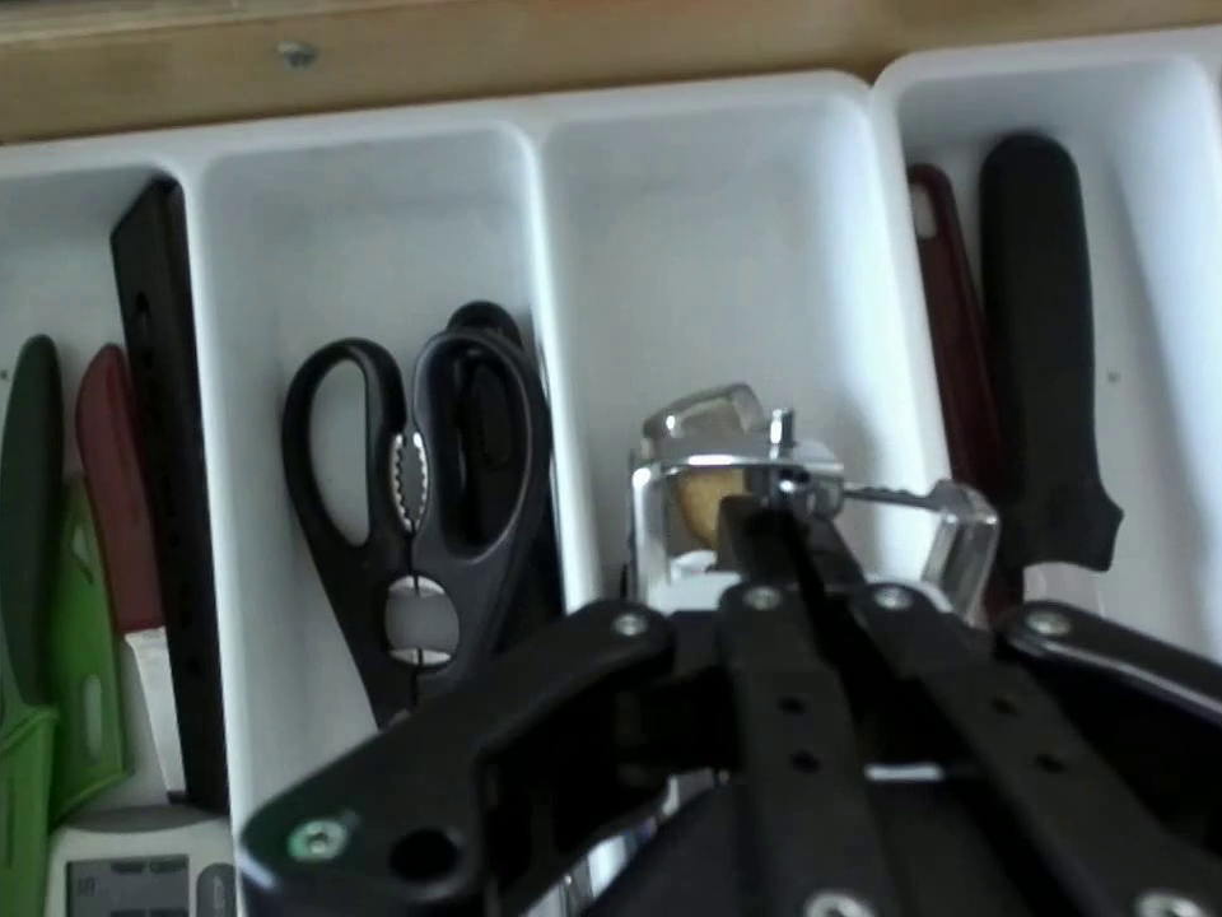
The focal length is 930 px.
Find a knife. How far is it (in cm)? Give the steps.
Pixel: (1062, 513)
Edge pixels: (992, 379), (1093, 370)
Size in pixels = √((1093 - 992)² + (379 - 370)²) = 101 px
Actual size ≈ 2.8 cm
Distance from the camera = focal length × actual size / size in pixels = 930 × 2.8 / 101 = 25.8 cm
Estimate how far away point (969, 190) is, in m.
0.295
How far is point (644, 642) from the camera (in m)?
0.116
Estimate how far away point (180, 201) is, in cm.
26.7
